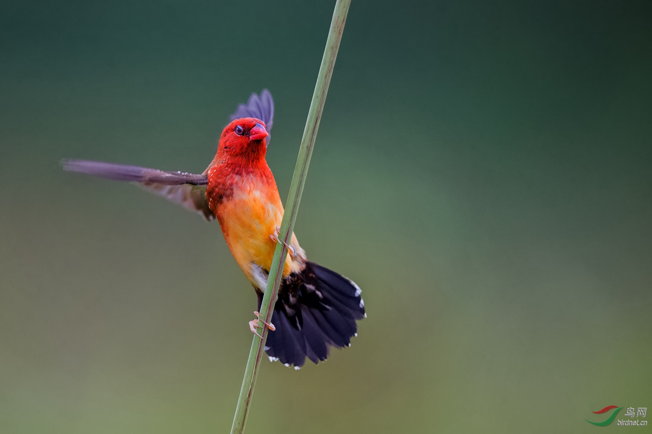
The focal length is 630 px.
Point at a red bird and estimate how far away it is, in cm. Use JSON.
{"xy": [255, 235], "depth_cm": 22.3}
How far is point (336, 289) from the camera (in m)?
0.252
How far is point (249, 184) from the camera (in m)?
0.218
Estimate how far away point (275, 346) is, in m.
0.256
